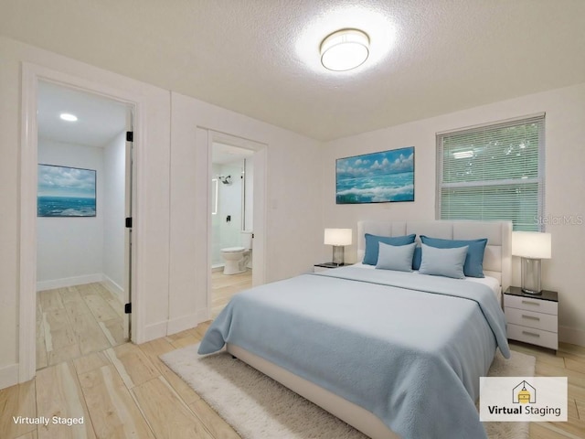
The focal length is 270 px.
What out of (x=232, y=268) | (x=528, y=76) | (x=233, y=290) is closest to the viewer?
(x=528, y=76)

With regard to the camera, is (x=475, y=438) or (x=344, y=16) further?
(x=344, y=16)

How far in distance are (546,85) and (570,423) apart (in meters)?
2.74

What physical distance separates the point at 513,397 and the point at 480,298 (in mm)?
634

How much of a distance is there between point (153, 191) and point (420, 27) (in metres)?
2.55

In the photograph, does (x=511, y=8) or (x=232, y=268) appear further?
(x=232, y=268)

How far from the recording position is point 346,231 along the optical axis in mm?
3895

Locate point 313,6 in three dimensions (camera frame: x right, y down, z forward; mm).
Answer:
(123, -1268, 1624)

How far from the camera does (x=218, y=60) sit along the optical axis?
7.25 feet

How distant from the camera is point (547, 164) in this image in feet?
8.86

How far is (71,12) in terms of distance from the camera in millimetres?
1686

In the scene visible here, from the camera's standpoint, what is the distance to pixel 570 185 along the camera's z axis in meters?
2.59

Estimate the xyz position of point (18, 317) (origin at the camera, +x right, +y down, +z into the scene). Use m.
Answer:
(-1.97, 0.71, 1.96)

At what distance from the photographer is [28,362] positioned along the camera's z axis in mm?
1972

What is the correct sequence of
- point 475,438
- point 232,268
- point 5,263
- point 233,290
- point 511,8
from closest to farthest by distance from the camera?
1. point 475,438
2. point 511,8
3. point 5,263
4. point 233,290
5. point 232,268

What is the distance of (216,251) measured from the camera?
20.6ft

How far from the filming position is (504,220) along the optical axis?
9.78 feet

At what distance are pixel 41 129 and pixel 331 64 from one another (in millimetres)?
4242

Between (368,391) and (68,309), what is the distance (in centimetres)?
384

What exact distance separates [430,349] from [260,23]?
83.8 inches

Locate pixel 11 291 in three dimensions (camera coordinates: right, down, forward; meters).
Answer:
(-2.01, 0.51, 1.94)

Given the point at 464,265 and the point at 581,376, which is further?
the point at 464,265

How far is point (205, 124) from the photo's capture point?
3.02 m
